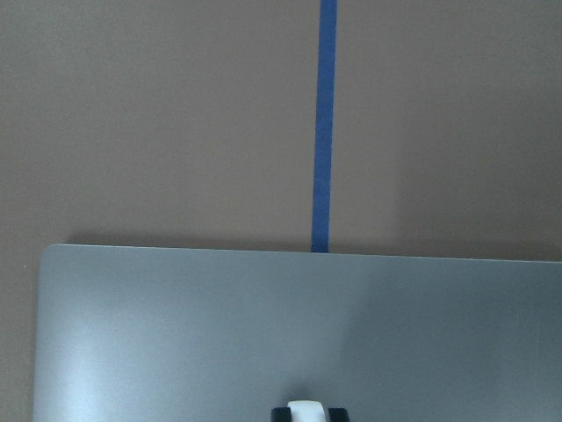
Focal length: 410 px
The distance from the camera to the point at column 88, row 243 comes out to 24.2 centimetres.
The distance from the camera to the point at column 277, row 102 comes out to 24.2 centimetres.
The distance from the camera to the point at column 71, row 323 comes out to 22.7 centimetres.
